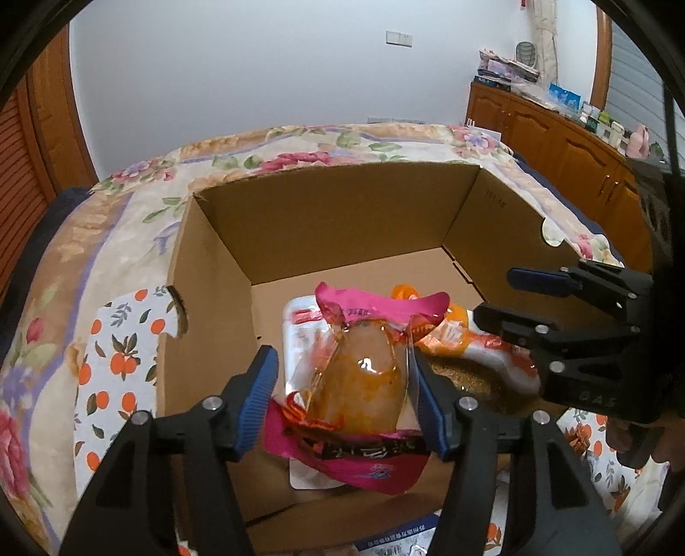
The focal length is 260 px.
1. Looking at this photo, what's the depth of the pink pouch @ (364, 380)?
0.098 m
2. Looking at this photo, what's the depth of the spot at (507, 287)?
0.252 m
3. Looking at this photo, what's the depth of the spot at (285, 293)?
0.281 m
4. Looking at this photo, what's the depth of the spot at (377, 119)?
1.459 m
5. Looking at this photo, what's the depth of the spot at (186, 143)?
1.206 m
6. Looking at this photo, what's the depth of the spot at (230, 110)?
1.166 m
